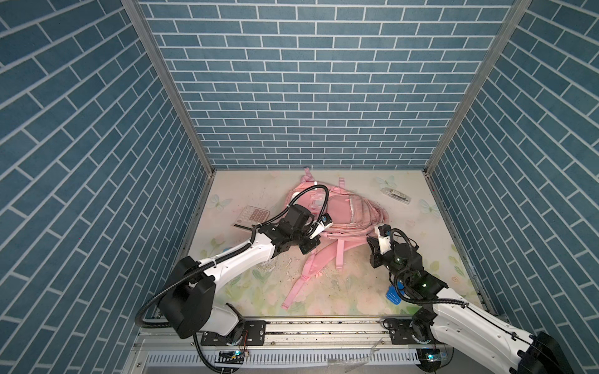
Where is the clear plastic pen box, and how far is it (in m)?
(399, 196), 1.114 m
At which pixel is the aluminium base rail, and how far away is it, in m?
(280, 336), 0.751 m
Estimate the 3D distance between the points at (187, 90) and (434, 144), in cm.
115.5
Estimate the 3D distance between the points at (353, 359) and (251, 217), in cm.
64.0
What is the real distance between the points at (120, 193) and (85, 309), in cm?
30.6
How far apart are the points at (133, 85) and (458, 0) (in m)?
1.059
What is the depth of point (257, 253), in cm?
54.5
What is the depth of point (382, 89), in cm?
93.7
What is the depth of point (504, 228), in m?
0.789
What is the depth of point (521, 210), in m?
0.728
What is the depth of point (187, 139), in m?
1.067
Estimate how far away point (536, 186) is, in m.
0.678
